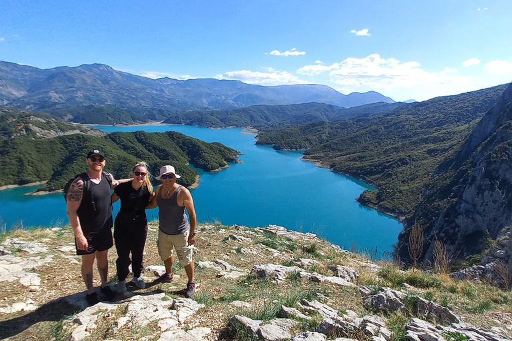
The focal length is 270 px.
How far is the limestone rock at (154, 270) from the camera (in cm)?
466.4
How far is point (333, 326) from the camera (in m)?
2.950
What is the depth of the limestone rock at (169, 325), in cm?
309.5
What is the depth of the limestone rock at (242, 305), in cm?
373.0
